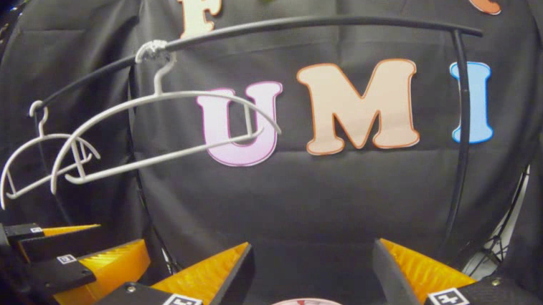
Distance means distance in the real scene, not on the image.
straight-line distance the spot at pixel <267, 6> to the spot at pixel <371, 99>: 510mm
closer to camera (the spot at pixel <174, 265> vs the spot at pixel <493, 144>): the spot at pixel <493, 144>
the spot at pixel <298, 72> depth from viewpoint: 656mm
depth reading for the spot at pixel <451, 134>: 543mm
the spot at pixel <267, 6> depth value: 636mm
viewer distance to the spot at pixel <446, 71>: 502mm
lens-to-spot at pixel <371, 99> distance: 599mm
